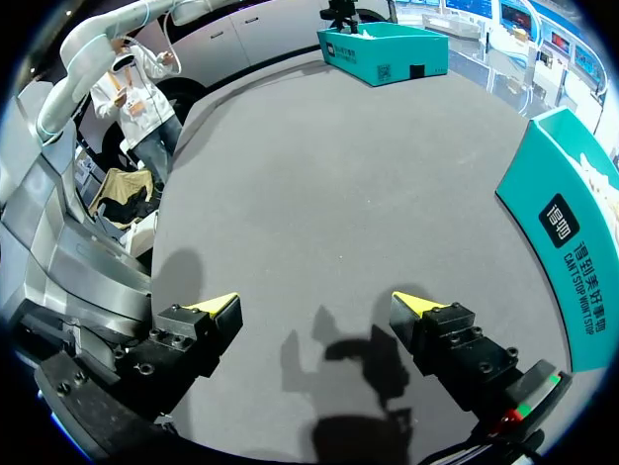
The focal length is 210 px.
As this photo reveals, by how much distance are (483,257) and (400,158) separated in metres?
0.198

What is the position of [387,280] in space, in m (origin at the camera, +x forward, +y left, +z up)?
(0.224, -0.088, -0.056)

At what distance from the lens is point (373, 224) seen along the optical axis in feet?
0.859

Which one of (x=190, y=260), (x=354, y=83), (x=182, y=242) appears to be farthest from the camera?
(x=354, y=83)

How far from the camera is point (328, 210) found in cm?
28.9

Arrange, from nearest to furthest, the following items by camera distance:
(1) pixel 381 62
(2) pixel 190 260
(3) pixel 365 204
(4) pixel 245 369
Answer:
(4) pixel 245 369
(3) pixel 365 204
(2) pixel 190 260
(1) pixel 381 62

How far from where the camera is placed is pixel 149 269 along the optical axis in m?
0.656

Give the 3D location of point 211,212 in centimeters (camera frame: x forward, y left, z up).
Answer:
(35.4, 18.1, 3.6)

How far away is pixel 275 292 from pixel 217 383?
0.522 feet

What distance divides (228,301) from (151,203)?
1.787 meters

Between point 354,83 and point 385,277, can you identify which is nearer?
point 385,277

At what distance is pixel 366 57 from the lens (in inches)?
14.70

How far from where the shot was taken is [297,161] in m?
0.355

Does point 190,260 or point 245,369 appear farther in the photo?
point 190,260

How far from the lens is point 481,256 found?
197mm

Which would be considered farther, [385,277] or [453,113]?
[453,113]

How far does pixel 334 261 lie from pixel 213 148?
43.3cm

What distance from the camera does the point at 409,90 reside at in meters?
0.396

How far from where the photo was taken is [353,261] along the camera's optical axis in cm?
24.6

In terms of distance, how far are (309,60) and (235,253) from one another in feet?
2.801

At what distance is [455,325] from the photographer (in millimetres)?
66

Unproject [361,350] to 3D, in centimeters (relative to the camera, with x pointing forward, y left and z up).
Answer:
(19.5, -5.5, -12.8)

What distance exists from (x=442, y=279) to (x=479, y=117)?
401 mm
